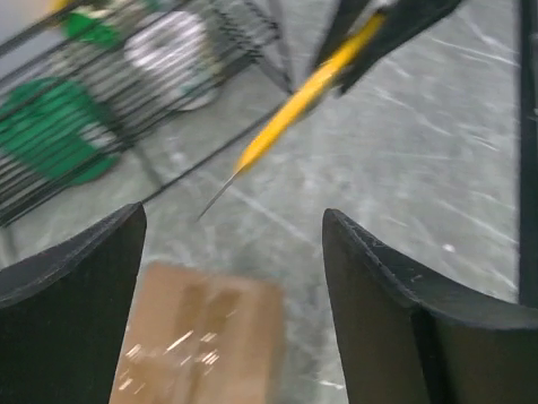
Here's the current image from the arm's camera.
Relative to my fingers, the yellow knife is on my right.
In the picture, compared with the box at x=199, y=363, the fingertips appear higher.
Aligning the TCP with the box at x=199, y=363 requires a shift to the left.
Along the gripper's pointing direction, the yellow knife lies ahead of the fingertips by 10 centimeters.
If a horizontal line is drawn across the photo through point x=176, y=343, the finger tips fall above it.
